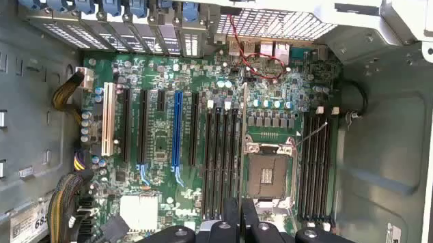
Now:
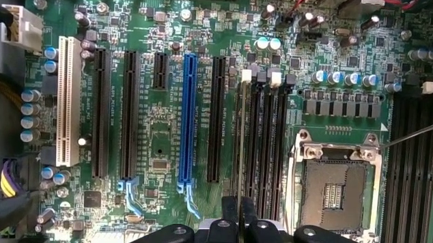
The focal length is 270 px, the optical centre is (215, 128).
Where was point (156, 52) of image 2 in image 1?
[158, 89]
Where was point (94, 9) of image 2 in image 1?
[122, 65]
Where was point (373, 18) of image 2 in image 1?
[287, 69]
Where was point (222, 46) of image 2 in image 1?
[197, 85]
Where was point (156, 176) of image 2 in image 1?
[158, 162]
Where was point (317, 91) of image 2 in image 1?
[256, 111]
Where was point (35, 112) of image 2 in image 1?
[89, 124]
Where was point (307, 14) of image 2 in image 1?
[247, 67]
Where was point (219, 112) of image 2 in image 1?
[195, 125]
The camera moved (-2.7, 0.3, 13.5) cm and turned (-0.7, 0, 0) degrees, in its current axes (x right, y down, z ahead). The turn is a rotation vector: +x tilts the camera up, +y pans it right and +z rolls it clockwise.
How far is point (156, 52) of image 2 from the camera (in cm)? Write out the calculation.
In image 1: (158, 89)
Lens distortion: small
Without the rotation = (158, 89) rotated by (0.7, 0, 0) degrees = (158, 86)
Disparity in y = 86 - 52 = 34 px
Pixels from centre = 86 - 128 = -42 px
Depth = (focal length × move down - pixels from centre × move ahead) / disparity = (270 × 0.3 - (-42) × 13.5) / 34 = (81 - (-567)) / 34 = 648 / 34 = 19.1 cm
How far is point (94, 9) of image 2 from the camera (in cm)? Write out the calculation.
In image 1: (122, 65)
Lens distortion: small
Without the rotation = (122, 65) rotated by (0.7, 0, 0) degrees = (122, 62)
Disparity in y = 62 - 9 = 53 px
Pixels from centre = 62 - 128 = -66 px
Depth = (focal length × move down - pixels from centre × move ahead) / disparity = (270 × 0.3 - (-66) × 13.5) / 53 = (81 - (-891)) / 53 = 972 / 53 = 18.3 cm
